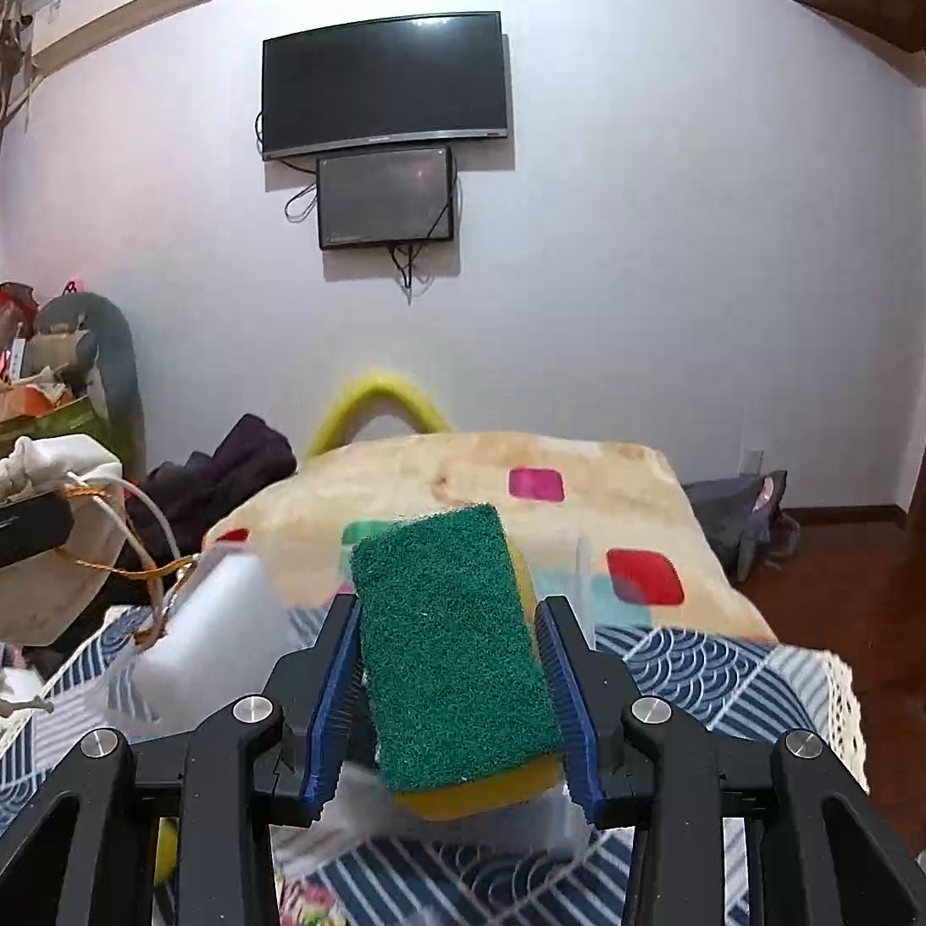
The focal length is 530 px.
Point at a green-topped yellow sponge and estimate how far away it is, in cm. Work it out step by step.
Pixel: (453, 644)
Opposite edges: (364, 679), (536, 650)
Apparent span = sqrt((536 - 364)^2 + (679 - 650)^2) = 174 px
True span ≈ 3.5 cm
Depth = focal length * true span / apparent span = 530 * 3.5 / 174 = 10.7 cm
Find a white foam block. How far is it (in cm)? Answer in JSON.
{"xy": [216, 635], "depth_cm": 26.7}
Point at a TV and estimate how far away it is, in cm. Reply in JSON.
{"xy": [385, 85], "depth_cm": 115.8}
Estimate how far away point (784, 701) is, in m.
0.240
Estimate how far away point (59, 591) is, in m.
0.145
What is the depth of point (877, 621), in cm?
117.1
